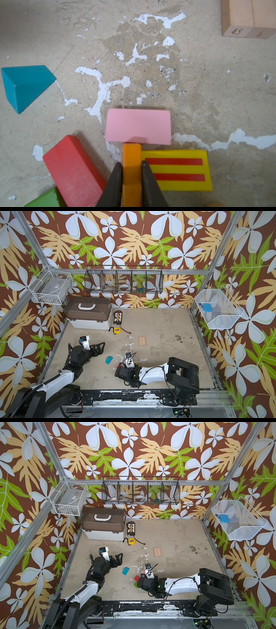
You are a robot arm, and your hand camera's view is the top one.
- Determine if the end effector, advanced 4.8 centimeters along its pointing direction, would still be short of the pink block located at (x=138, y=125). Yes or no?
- no
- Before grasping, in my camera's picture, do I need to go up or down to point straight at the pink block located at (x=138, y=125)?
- up
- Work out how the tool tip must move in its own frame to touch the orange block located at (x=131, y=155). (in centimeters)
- 0.1 centimeters right / 1.7 centimeters up / 0.2 centimeters back
